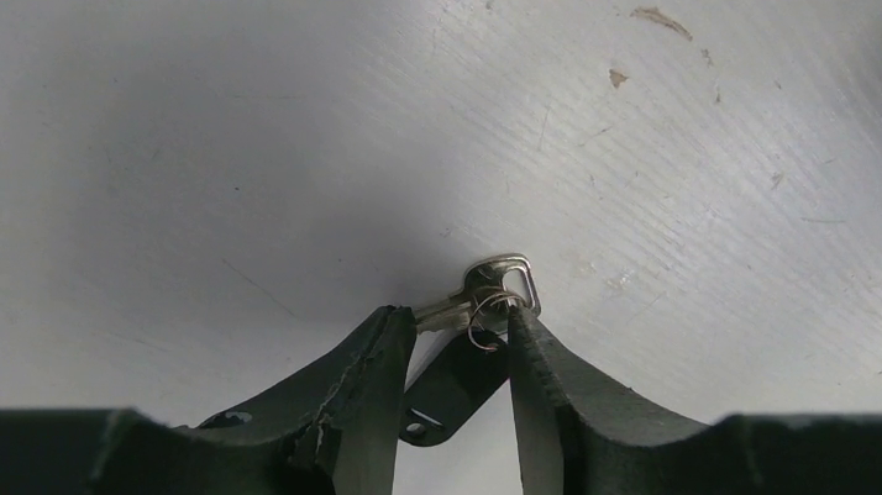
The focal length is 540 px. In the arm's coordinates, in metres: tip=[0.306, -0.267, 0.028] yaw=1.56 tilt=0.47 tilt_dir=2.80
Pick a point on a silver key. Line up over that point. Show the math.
Silver key: pixel (449, 315)
Spot straight below the gripper: (453, 308)
Error right in the picture ~ -0.001 m
Error up in the picture ~ -0.003 m
Picture right, in the arm's axes = (cos(yaw), sin(yaw)) = (cos(1.56), sin(1.56)) = (0.011, 1.000)
Picture up, in the arm's axes = (-sin(yaw), cos(yaw)) = (-1.000, 0.011)
Move = error right * picture right + error up * picture up = -0.001 * (0.011, 1.000) + (-0.003) * (-1.000, 0.011) = (0.003, -0.001) m
New position = tip + move = (0.306, -0.267) + (0.003, -0.001) = (0.309, -0.268) m
Distance to move = sqrt(0.003**2 + (-0.001)**2) = 0.003 m
Lined up already (within 0.02 m)? 0.003 < 0.02, so yes
